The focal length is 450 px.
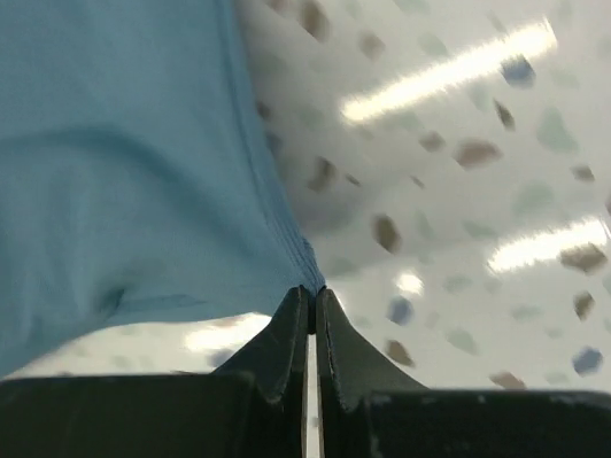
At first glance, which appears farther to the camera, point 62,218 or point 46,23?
point 62,218

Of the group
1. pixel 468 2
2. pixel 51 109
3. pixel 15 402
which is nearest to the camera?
pixel 15 402

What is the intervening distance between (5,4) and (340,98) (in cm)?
18.4

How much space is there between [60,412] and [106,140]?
0.25 meters

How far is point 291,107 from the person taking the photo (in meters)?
0.26

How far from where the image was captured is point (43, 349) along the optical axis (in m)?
0.31

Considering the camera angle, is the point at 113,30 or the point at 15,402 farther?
the point at 113,30

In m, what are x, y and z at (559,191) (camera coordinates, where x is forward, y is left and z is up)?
(0.228, -0.131, 0.019)

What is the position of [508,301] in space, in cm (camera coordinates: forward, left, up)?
(24.4, -11.2, -4.0)

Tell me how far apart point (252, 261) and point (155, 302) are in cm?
7.6

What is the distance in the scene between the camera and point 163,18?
233 millimetres

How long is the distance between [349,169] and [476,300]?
102 millimetres

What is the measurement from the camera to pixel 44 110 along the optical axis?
0.848ft

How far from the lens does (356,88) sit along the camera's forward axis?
9.81 inches

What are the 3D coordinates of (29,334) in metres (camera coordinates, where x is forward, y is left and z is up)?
(0.304, 0.186, -0.071)

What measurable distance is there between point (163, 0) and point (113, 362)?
0.791 ft

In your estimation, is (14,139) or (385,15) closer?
(385,15)

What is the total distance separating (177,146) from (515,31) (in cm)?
18.3

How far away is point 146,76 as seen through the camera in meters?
0.24

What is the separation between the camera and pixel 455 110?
236 mm

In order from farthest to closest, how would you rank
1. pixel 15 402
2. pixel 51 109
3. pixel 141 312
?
pixel 141 312, pixel 51 109, pixel 15 402

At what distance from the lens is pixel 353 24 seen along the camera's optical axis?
0.24m

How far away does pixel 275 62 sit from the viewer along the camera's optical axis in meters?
0.26
